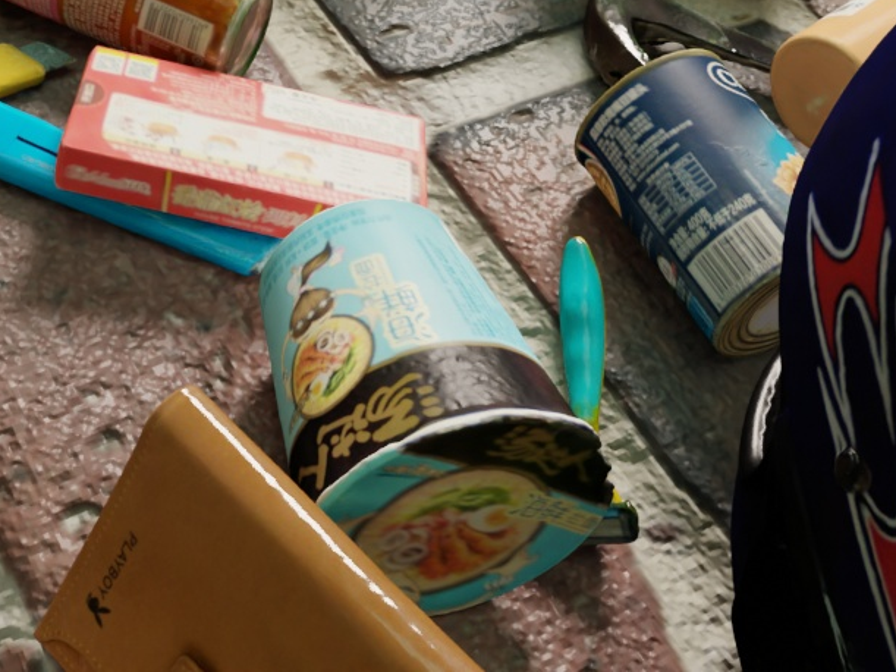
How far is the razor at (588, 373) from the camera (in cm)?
52.3
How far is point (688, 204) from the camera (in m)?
0.525
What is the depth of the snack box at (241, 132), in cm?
57.2
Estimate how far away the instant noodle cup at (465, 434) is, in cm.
47.6
